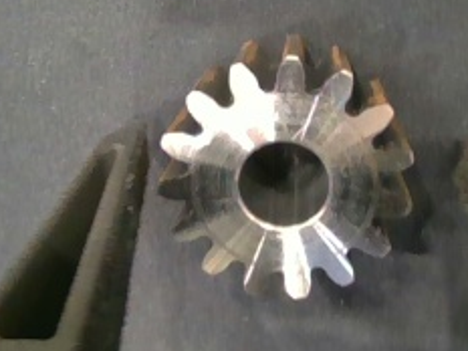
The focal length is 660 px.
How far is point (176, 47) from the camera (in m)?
0.12
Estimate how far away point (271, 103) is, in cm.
11.0
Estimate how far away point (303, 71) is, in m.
0.12
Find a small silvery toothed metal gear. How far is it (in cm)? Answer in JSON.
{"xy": [299, 210], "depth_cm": 12.5}
